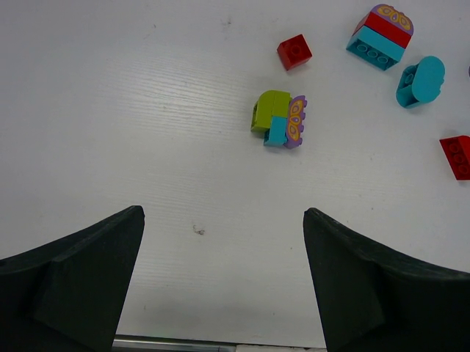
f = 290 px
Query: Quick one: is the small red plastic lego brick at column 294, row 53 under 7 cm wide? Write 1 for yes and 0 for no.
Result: 1
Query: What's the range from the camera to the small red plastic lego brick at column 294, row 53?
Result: about 36 cm
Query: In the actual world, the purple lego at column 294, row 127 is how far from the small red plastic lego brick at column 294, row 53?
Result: about 10 cm
